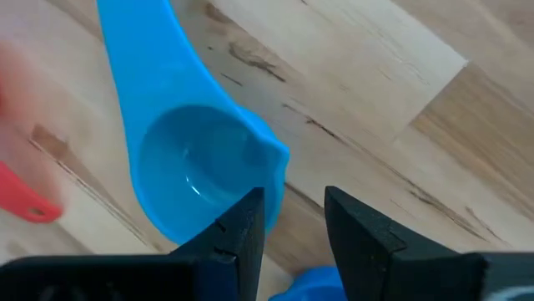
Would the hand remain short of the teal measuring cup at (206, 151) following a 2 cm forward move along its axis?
Yes.
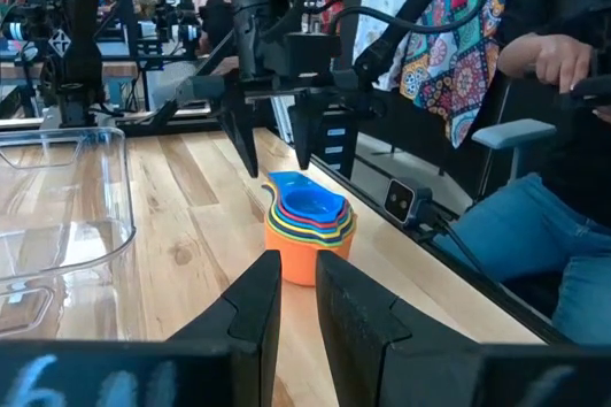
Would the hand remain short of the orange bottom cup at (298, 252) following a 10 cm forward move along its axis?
Yes.
